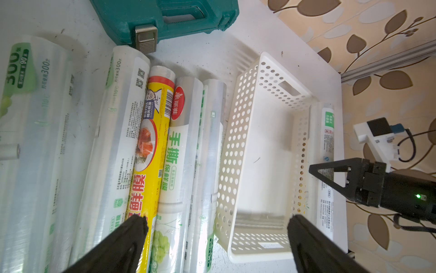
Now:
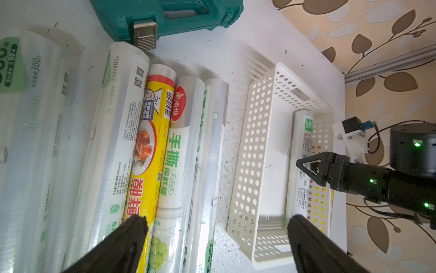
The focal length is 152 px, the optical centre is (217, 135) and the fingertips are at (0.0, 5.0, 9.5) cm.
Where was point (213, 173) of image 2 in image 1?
[212, 170]
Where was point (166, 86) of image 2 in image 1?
[166, 86]
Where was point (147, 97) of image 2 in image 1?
[147, 97]
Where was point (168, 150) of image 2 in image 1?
[169, 148]
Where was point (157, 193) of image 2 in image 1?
[159, 188]
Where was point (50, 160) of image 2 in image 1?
[58, 156]
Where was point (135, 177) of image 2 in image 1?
[137, 173]
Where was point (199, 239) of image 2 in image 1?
[200, 233]
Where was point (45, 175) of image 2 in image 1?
[53, 171]
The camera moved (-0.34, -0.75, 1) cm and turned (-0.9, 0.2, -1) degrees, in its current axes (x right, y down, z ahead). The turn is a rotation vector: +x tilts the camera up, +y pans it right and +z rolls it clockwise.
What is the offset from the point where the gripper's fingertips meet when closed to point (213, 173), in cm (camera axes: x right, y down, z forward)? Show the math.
Same point in image 1: (212, 170)
Lens distortion: small
With the camera's turn undone = (212, 170) rotated by (0.9, -0.2, 1) degrees = (211, 167)
Parallax in y = 167 - 173 = -6 px, too small to triangulate
Estimated depth ≈ 24.4 cm
Right of the camera ≈ -0.7 cm
Down from the camera ≈ 5.7 cm
From the fingertips = (right, down, depth) - fingertips = (-0.7, 5.7, 24.4) - (0.0, 5.0, 9.5) = (-0.7, 0.7, 14.9) cm
Would closing now pinch that exact spot? no
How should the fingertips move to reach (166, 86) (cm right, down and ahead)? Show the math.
Same point in image 1: (166, 86)
Lens distortion: small
With the camera's turn undone = (166, 86) rotated by (0.9, -0.2, 1) degrees = (166, 82)
Parallax in y = 82 - 86 = -4 px, too small to triangulate
Estimated depth ≈ 22.0 cm
Right of the camera ≈ -7.3 cm
Down from the camera ≈ -6.6 cm
From the fingertips = (right, down, depth) - fingertips = (-7.3, -6.6, 22.0) - (0.0, 5.0, 9.5) = (-7.3, -11.6, 12.5) cm
Would closing now pinch that exact spot? no
